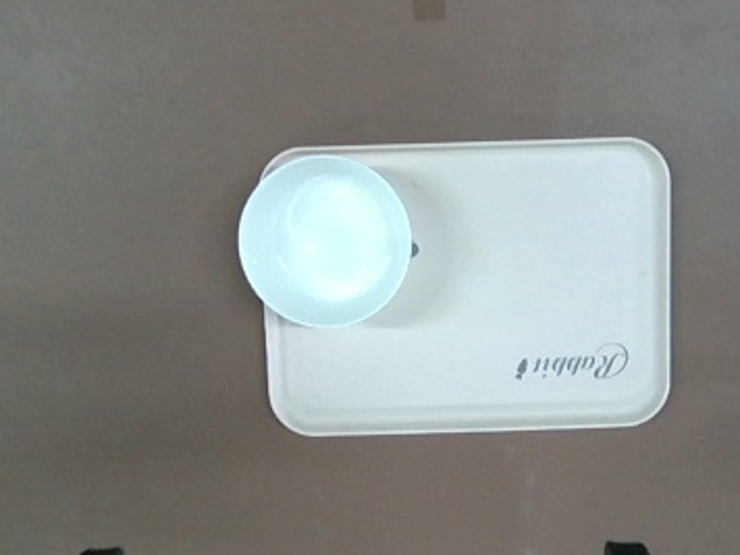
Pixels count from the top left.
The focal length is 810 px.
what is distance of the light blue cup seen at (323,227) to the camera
It's roughly 23.3 in from the lens.
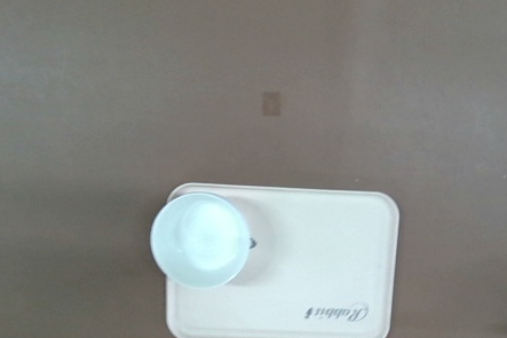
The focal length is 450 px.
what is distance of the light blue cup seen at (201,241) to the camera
It's roughly 22.8 in from the lens.
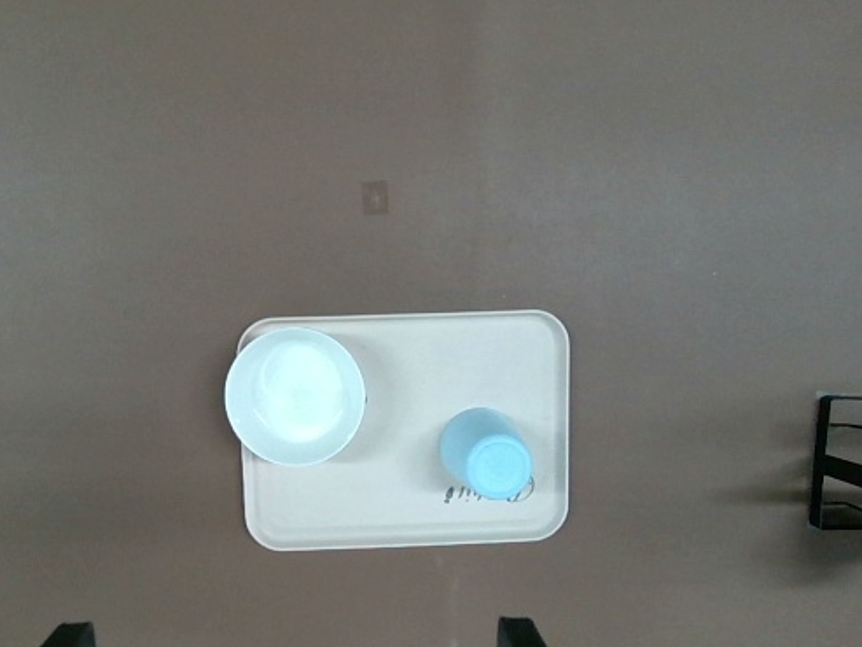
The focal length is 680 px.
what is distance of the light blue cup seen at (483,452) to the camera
It's roughly 21.9 in from the lens.
